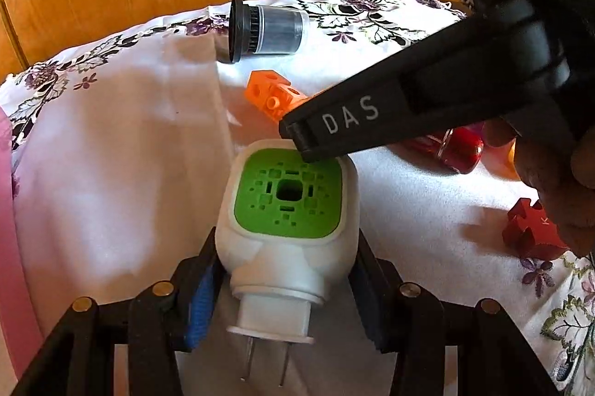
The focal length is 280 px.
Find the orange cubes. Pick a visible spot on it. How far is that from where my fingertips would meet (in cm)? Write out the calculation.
Where the fingertips would meet: pixel (284, 234), depth ≈ 13.1 cm
Orange cubes: pixel (268, 93), depth ≈ 17.2 cm
Ahead = object depth − fingertip depth = 17.2 − 13.1 = 4.1 cm
Right of the fingertips ≈ -1.0 cm
Down from the fingertips ≈ -7.7 cm
Total distance = √(ahead² + right² + down²) = √(4.1² + (-1.0)² + (-7.7)²) = 8.8 cm
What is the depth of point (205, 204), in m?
0.136
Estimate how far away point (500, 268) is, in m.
0.107
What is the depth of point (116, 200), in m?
0.134
